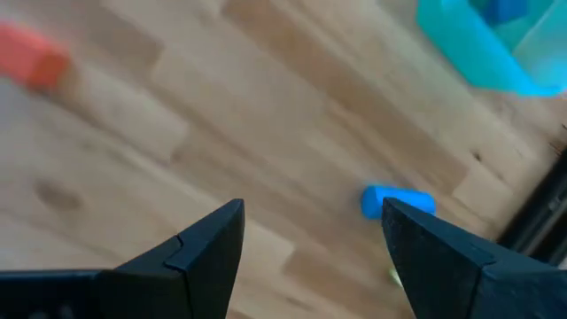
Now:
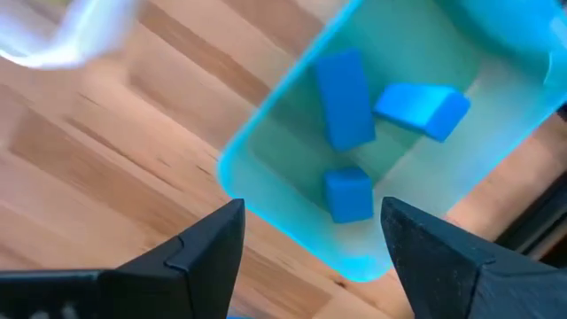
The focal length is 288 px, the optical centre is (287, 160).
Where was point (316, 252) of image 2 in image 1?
[516, 70]
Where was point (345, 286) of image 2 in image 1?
[481, 160]
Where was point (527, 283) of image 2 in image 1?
on the gripper
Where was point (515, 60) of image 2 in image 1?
out of view
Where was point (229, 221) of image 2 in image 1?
on the gripper
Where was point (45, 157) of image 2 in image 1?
[250, 21]
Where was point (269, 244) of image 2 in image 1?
[424, 114]
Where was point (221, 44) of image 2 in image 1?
out of view
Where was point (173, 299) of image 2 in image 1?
on the gripper
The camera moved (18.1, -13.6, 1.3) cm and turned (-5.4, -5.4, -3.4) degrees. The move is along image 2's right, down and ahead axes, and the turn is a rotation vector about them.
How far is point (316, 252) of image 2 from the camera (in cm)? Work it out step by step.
In image 1: (516, 70)
Lens distortion: small
Without the rotation = (516, 70) rotated by (5.4, 5.4, 3.4) degrees = (580, 46)
Parallax in x = 580 − 316 = 264 px
Pixels from centre = 580 − 287 = 293 px
Depth = (focal length × move right − pixels from centre × move ahead) ÷ parallax = (288 × 18.1 − 293 × 1.3) ÷ 264 = (5212.8 − 380.9) ÷ 264 = 4831.9 ÷ 264 = 18.3 cm
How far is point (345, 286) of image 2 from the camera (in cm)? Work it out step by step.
In image 1: (481, 160)
Lens distortion: small
Without the rotation = (481, 160) rotated by (5.4, 5.4, 3.4) degrees = (524, 145)
Parallax in x = 524 − 345 = 179 px
Pixels from centre = 524 − 287 = 237 px
Depth = (focal length × move right − pixels from centre × move ahead) ÷ parallax = (288 × 18.1 − 237 × 1.3) ÷ 179 = (5212.8 − 308.1) ÷ 179 = 4904.7 ÷ 179 = 27.4 cm
